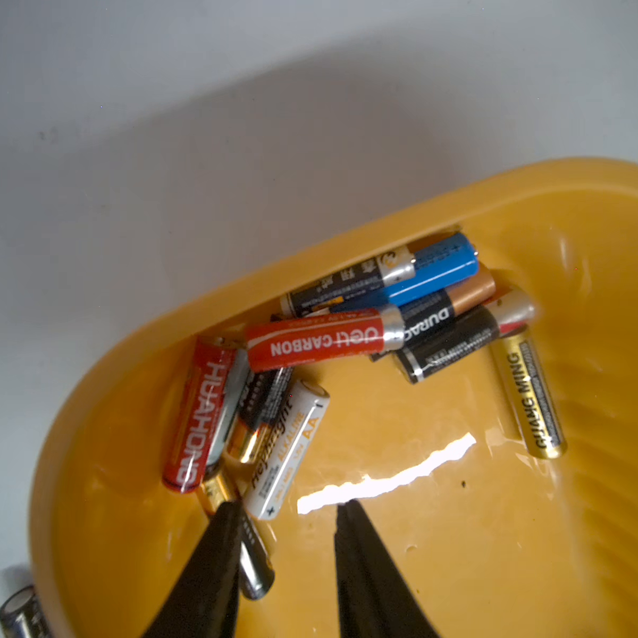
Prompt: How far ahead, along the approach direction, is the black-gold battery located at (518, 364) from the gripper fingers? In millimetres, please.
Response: 42 mm

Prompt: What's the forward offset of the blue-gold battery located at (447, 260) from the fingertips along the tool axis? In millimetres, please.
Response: 41 mm

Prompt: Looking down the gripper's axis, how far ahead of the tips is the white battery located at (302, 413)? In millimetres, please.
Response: 31 mm

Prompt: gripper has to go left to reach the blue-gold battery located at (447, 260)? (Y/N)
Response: N

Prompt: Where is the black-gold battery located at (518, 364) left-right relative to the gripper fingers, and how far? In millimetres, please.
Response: 79 mm right

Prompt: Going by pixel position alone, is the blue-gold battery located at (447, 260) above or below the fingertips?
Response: above

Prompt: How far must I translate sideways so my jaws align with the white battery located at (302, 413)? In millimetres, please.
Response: 3 mm right

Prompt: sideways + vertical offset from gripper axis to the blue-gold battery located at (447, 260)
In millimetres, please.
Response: 47 mm right; 52 mm up

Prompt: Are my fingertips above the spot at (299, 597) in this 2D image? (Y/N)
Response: Y

